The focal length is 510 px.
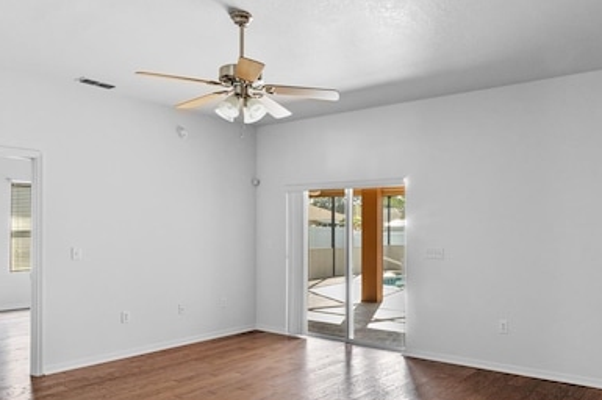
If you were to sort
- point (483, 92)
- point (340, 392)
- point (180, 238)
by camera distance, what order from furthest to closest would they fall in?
point (180, 238)
point (483, 92)
point (340, 392)

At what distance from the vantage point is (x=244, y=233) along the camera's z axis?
691cm

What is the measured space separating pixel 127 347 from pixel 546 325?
14.1 ft

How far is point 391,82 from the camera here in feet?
15.6

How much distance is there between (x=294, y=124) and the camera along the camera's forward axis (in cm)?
661

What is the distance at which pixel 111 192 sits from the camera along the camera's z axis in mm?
5607

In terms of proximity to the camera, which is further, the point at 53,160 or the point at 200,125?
the point at 200,125

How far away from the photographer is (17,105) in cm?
498

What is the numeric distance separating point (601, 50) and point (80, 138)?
479cm

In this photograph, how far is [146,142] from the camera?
591 cm

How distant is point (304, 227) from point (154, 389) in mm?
2844

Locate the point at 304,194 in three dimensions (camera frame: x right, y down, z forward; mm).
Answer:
(63, -62, 6620)

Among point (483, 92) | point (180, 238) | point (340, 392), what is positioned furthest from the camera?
point (180, 238)

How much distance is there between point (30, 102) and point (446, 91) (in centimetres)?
391

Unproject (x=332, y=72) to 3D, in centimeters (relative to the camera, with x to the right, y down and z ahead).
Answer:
(29, -112, 457)

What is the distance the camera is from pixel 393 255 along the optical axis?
22.0 feet

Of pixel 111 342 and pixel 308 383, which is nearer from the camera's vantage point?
pixel 308 383

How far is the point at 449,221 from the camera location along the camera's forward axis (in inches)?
201

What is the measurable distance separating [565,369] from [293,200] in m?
3.80

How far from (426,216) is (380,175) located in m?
0.75

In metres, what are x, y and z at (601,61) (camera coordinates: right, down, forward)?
(2.46, -1.14, 3.96)

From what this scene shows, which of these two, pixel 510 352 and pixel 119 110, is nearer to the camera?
pixel 510 352

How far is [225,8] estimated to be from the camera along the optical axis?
3.34 m
